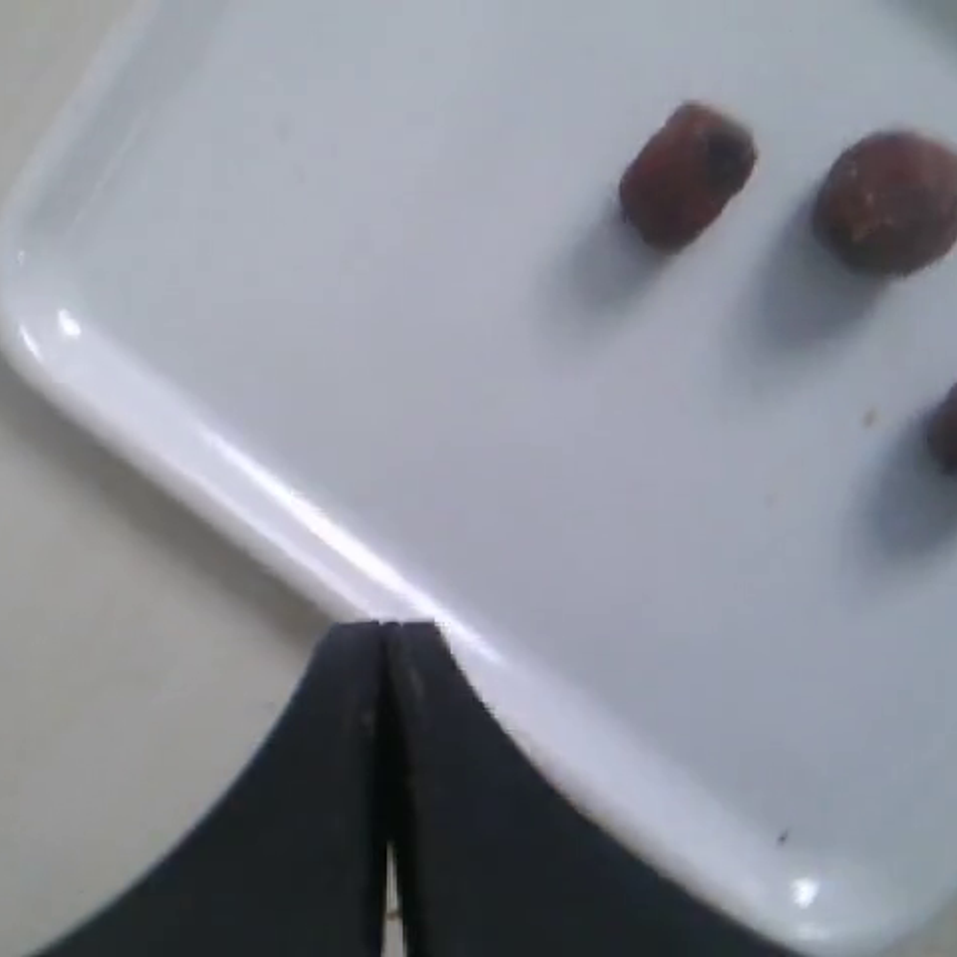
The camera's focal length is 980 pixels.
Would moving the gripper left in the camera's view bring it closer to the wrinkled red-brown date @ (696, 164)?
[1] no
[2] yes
[1] no
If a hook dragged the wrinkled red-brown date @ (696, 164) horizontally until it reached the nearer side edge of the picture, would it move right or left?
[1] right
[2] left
[1] right
